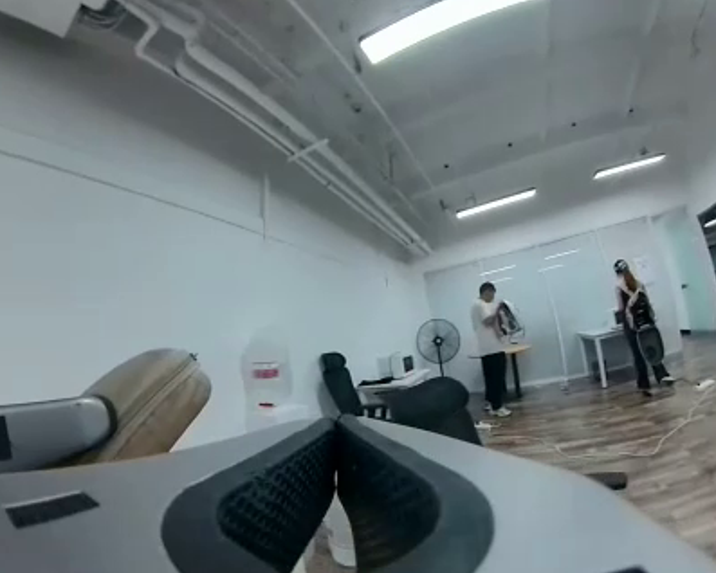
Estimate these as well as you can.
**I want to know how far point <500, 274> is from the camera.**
Approximately 533.2 cm.

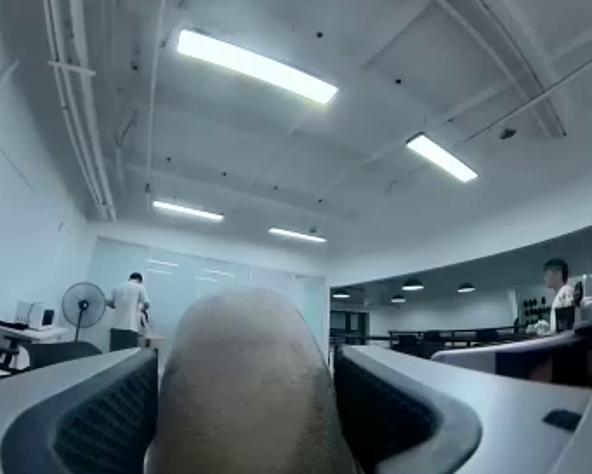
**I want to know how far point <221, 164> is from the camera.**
Approximately 519.0 cm.

